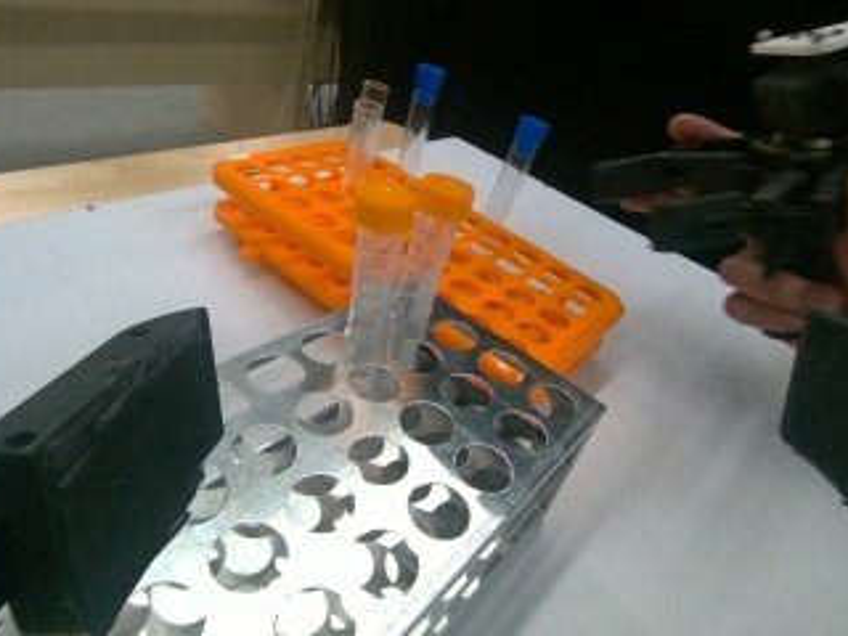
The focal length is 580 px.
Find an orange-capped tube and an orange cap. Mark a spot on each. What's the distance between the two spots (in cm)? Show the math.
Orange-capped tube: pixel (446, 192), depth ≈ 20.7 cm
Orange cap: pixel (382, 197), depth ≈ 18.9 cm
Difference in the image plane ≈ 2.2 cm
Depth difference = 20.7 - 18.9 = 1.8 cm
Distance = sqrt(difference in the image plane^2 + depth difference^2) = sqrt(2.2^2 + 1.8^2) = 2.8 cm
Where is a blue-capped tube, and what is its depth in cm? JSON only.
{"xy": [531, 125], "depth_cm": 31.8}
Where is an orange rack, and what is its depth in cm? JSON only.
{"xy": [512, 284], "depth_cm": 32.4}
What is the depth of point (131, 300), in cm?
30.9
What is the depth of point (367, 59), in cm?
141.7
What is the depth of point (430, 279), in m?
0.23
